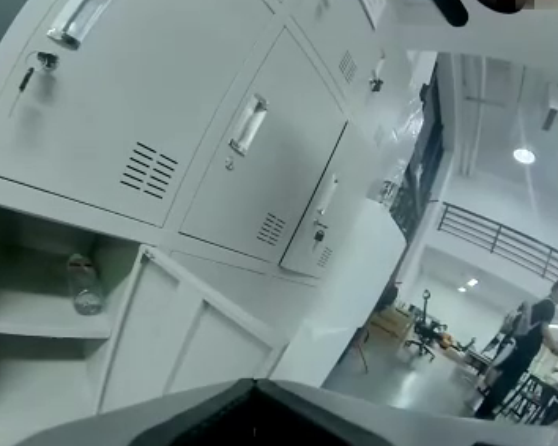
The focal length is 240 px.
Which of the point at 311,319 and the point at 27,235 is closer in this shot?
the point at 27,235

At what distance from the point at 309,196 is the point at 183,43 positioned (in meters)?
0.42

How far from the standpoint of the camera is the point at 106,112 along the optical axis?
24.2cm

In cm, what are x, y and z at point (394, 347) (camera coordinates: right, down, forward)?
(199.6, 200.5, 349.1)

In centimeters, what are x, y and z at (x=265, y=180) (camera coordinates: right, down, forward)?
(-2.6, -8.5, 47.7)

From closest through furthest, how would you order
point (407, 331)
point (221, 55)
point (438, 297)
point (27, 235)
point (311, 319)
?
point (221, 55)
point (27, 235)
point (311, 319)
point (407, 331)
point (438, 297)

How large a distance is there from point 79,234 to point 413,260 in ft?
18.57

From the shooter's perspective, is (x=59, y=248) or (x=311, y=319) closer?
(x=59, y=248)

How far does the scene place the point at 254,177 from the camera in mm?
452

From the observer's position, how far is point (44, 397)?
0.28 m

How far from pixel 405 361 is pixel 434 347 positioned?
1.77 metres

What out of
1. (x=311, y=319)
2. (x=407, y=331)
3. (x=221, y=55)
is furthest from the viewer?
(x=407, y=331)

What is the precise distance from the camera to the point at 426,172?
14.682 feet

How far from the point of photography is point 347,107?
1.995 ft

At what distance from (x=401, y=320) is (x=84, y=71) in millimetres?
4833

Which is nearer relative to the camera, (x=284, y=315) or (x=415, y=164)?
(x=284, y=315)

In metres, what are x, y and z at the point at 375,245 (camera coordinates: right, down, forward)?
(0.376, 0.078, 0.901)

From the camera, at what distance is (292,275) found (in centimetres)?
65.8

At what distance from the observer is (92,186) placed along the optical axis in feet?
0.83

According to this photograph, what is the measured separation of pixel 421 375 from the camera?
9.769 feet

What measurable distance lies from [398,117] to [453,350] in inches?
226.46

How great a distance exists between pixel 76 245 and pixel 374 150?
0.97 m

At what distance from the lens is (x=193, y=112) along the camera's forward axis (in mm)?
328
